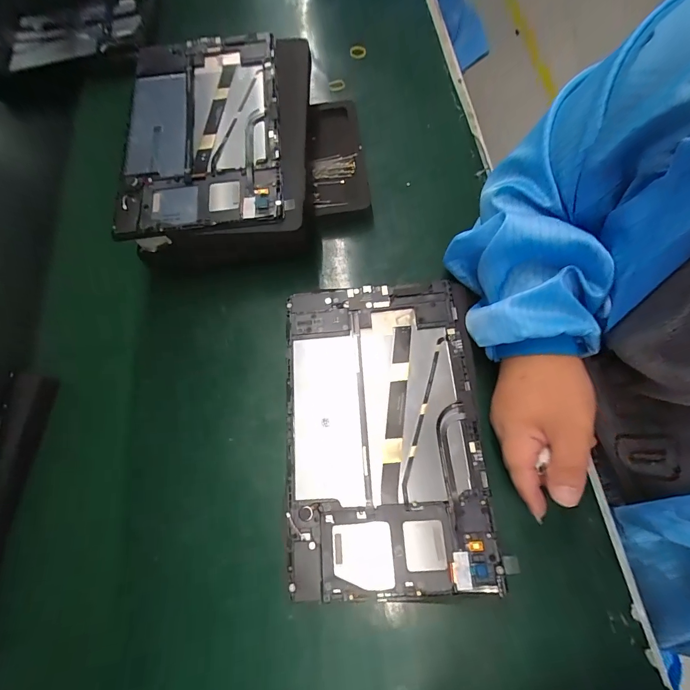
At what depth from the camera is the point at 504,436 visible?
0.258 metres

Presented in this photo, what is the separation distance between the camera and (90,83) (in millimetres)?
510

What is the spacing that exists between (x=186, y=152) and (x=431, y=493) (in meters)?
0.373

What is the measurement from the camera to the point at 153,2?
24.76 inches

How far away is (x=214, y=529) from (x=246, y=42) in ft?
1.628

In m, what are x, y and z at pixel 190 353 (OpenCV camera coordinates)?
(-0.154, 0.009, 0.365)

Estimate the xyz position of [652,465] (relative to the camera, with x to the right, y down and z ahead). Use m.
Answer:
(0.200, 0.079, 0.239)

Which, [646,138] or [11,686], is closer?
[646,138]

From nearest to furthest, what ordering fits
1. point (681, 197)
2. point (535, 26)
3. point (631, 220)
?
point (681, 197), point (631, 220), point (535, 26)

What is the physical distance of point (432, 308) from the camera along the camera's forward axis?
12.57 inches

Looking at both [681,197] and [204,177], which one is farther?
[204,177]

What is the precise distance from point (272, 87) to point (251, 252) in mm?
174

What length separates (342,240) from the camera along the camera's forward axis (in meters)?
0.381

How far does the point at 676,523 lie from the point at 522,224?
7.75 inches

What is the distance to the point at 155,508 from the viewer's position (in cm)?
31.7

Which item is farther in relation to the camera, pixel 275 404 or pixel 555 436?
pixel 275 404

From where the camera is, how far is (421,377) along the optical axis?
305 millimetres

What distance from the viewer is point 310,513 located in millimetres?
275

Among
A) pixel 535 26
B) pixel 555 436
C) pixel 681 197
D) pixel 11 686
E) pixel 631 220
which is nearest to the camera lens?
pixel 681 197

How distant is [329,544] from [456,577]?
91 mm

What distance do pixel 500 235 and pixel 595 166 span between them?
64 millimetres

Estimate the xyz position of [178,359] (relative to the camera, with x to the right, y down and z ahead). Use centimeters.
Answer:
(-16.6, 1.5, 36.7)

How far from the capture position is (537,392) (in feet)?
0.820
